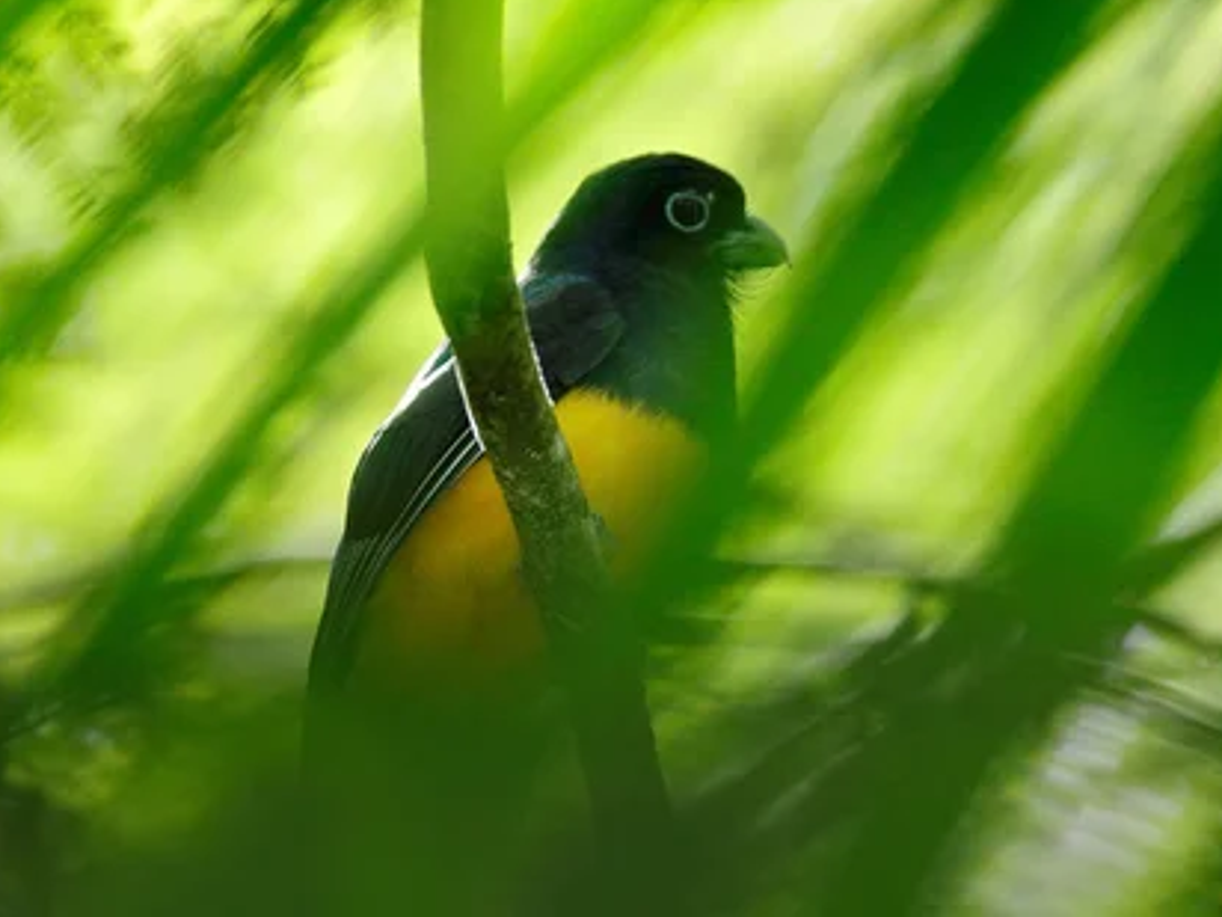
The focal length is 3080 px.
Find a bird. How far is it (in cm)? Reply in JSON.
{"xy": [612, 422], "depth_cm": 64.0}
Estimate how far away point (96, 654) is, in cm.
26.7
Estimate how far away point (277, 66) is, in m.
0.26
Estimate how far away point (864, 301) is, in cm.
26.0
